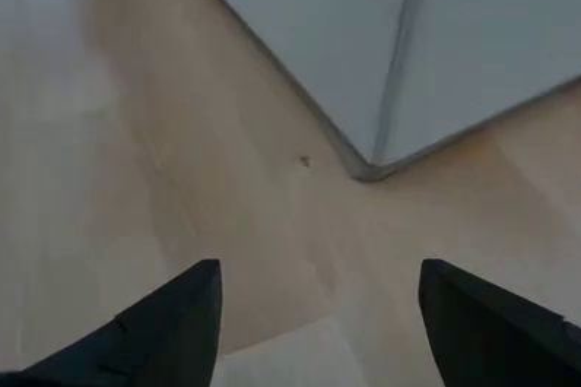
Looking at this frame, how far are the fingertips from the box @ column 367, row 165?

7.2 centimeters.

